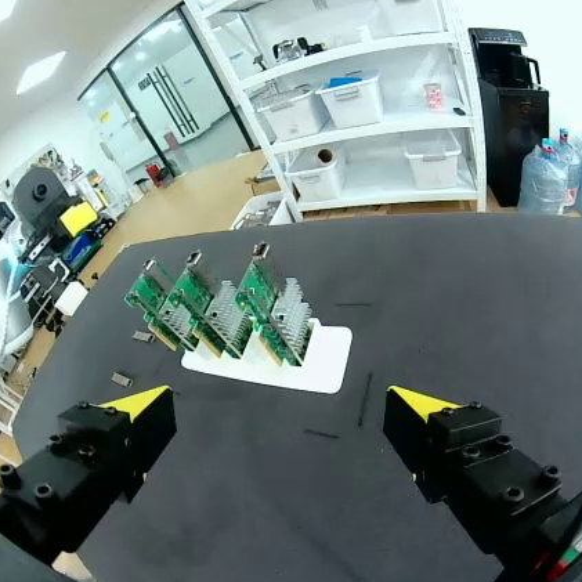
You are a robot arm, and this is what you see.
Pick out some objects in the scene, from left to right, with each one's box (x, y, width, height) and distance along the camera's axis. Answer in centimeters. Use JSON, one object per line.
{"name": "white plastic holder", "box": [181, 318, 172, 76], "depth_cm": 30.3}
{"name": "small grey metal piece", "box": [205, 281, 47, 69], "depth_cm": 29.9}
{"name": "green circuit board", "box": [236, 243, 65, 123], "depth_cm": 23.6}
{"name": "clear plastic storage bin", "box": [256, 87, 73, 54], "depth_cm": 127.0}
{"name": "small grey metal piece", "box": [272, 278, 40, 84], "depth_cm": 26.5}
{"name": "clear plastic storage bin", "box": [286, 145, 60, 57], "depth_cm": 153.5}
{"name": "white storage shelf", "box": [299, 156, 179, 56], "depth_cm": 155.9}
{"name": "clear plastic storage bin", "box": [317, 71, 66, 58], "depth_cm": 111.3}
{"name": "clear plastic storage bin", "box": [402, 130, 60, 59], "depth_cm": 120.1}

